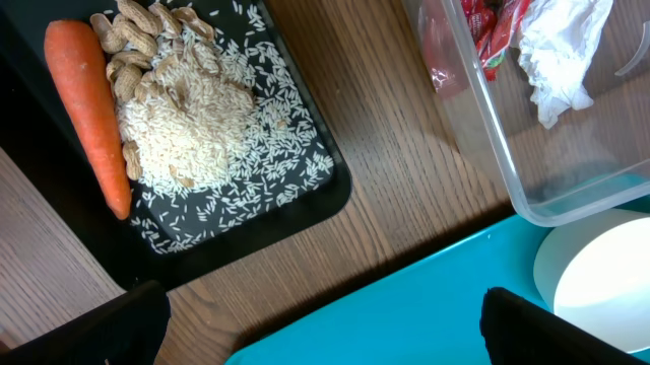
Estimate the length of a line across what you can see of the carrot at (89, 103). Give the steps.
True size ≈ 13.3 cm
Edges: (62, 20), (127, 216)
Size in pixels = √((127 − 62)² + (216 − 20)²) = 206 px
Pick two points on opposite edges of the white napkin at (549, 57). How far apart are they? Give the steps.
True size ≈ 4.6 cm
Edges: (521, 52), (588, 66)
Size in pixels = √((588 − 521)² + (66 − 52)²) = 68 px
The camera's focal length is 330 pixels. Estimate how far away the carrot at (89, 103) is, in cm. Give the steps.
Distance from the camera = focal length × true size / size in pixels = 330 × 13.3 / 206 = 21.3 cm
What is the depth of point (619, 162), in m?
0.26
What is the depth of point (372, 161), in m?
0.26
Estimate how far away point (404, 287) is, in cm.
29.2
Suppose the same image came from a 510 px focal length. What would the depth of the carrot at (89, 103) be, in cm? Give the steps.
Distance from the camera = focal length × true size / size in pixels = 510 × 13.3 / 206 = 32.9 cm
